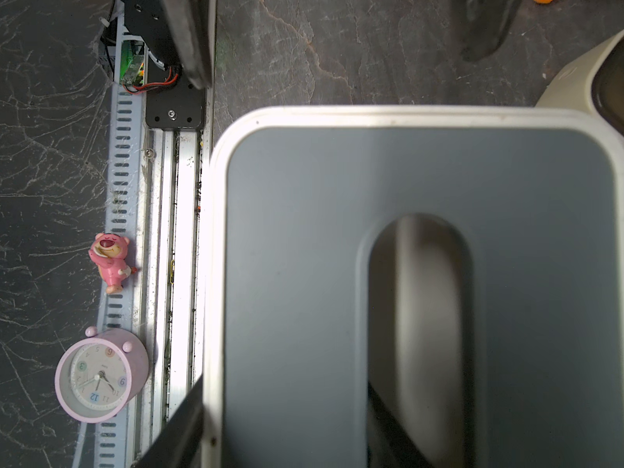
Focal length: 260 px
Question: What's the depth of the point at (373, 250) in this frame?
Answer: 0.087 m

Question: If I drew a straight line from the point at (308, 368) to the point at (373, 250), how long would it be?
Answer: 0.039 m

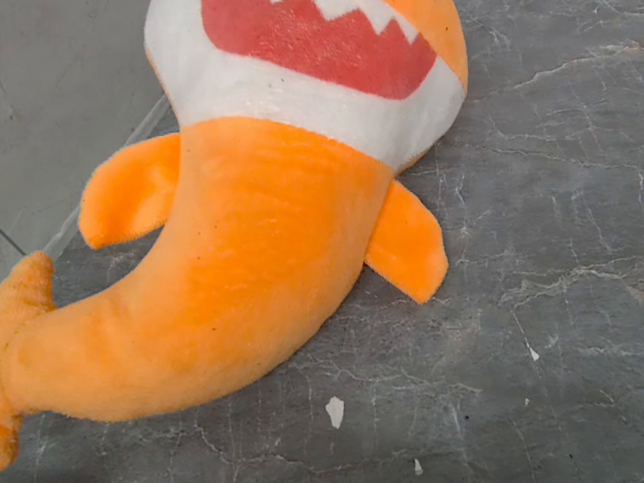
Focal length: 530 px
Question: What's the depth of the point at (454, 349) in this frame?
Answer: 0.186 m

Question: If I drew a straight line from the point at (282, 172) to the point at (144, 439), how long would it be?
Answer: 0.101 m

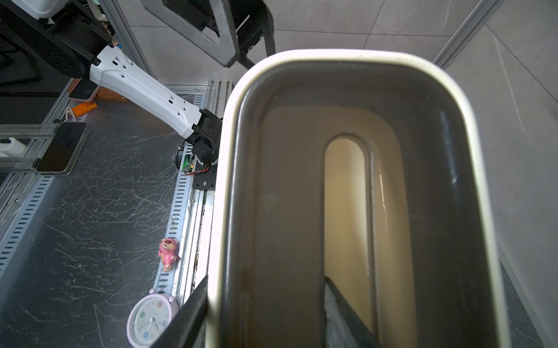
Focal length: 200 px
Question: What's the depth of the point at (302, 68) in this frame?
Answer: 0.091 m

Question: If I drew a straight line from the point at (88, 166) to the point at (363, 194), how long would it be?
Answer: 0.722 m

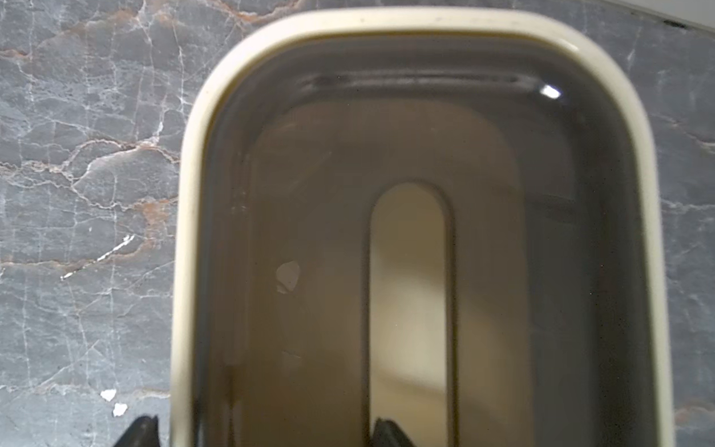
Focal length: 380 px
Question: What's the depth of the point at (657, 229) in this frame?
Answer: 0.110 m

Question: If I drew a straight line from the point at (188, 245) to the point at (653, 84), how long would it be?
Answer: 0.207 m

